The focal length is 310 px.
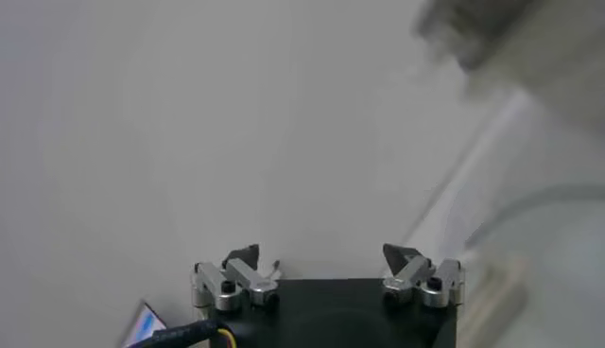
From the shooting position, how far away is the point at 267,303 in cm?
15.4

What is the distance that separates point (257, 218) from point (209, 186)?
0.450ft

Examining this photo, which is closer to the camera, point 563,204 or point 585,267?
point 585,267

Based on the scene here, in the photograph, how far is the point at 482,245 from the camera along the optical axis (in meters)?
0.393

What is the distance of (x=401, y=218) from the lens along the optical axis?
66.9cm

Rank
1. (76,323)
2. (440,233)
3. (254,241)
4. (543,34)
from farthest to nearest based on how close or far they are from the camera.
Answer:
(76,323) → (254,241) → (440,233) → (543,34)

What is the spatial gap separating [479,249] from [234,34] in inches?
24.31

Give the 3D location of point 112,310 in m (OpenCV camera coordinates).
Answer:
(-0.521, 0.361, 0.832)

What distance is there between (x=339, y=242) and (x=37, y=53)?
33.34 inches

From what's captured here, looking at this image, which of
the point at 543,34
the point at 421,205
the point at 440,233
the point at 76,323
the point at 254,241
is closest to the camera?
the point at 543,34

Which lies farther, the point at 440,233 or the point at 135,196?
the point at 135,196

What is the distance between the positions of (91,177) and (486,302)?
34.33 inches

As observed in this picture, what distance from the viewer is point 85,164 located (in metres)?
0.776

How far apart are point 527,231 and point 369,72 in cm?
42.5

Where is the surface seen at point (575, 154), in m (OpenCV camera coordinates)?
(0.297, -0.025, 0.338)

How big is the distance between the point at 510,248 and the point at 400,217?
32.8 cm

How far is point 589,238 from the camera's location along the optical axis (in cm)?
26.1

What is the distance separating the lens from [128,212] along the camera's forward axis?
2.545ft

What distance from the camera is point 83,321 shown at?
85.1 centimetres

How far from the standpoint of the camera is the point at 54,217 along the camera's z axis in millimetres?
810

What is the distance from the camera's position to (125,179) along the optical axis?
0.764 meters

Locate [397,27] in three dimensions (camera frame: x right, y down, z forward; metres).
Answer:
(0.184, -0.298, 0.618)

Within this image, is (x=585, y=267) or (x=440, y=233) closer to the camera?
(x=585, y=267)
